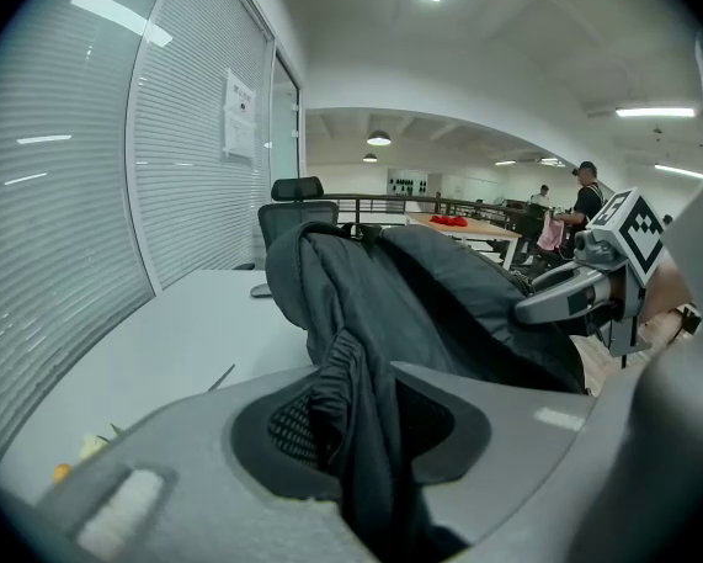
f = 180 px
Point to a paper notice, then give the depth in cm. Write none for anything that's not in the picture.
[241, 115], 73.9 cm
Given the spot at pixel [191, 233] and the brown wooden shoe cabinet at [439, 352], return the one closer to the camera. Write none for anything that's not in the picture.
none
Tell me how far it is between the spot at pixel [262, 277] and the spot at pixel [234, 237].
55.8 cm
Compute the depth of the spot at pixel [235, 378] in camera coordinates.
25.3 cm
